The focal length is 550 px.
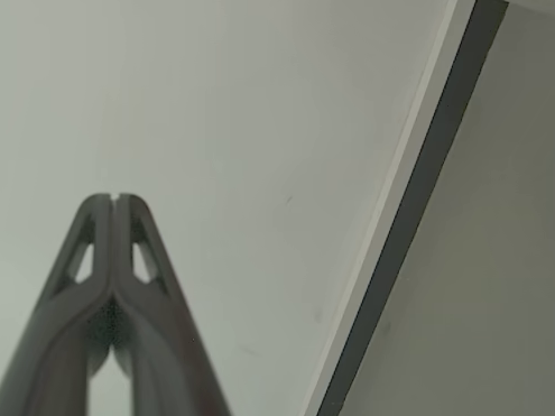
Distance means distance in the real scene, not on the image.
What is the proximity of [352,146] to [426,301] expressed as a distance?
0.263 m

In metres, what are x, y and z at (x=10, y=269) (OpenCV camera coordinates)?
(-0.354, 0.087, 0.680)

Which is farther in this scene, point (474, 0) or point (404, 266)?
point (404, 266)

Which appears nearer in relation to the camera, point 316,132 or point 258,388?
point 316,132

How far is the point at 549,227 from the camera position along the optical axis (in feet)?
2.213

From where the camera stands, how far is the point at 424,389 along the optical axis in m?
0.851

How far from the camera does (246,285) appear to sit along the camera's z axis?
31.40 inches

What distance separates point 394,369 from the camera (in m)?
0.911

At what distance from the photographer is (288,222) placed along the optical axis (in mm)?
766

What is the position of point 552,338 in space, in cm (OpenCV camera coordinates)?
(27.6, 13.4, 66.5)

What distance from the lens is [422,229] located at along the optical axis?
84.9cm

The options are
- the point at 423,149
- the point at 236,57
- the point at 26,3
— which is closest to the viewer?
the point at 26,3

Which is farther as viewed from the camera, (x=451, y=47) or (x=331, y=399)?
(x=331, y=399)

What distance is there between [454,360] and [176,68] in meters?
0.518

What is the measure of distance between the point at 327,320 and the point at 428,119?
32.3 centimetres

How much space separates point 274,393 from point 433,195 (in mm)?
388

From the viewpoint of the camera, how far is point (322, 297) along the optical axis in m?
0.847

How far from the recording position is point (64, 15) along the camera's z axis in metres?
0.550

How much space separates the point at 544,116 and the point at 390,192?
19.0cm

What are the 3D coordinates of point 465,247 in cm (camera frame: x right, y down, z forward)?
(23.1, 4.9, 79.1)

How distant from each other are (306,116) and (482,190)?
24.0 centimetres

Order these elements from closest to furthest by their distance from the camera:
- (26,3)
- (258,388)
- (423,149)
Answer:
(26,3)
(423,149)
(258,388)

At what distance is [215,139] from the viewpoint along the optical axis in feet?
2.215
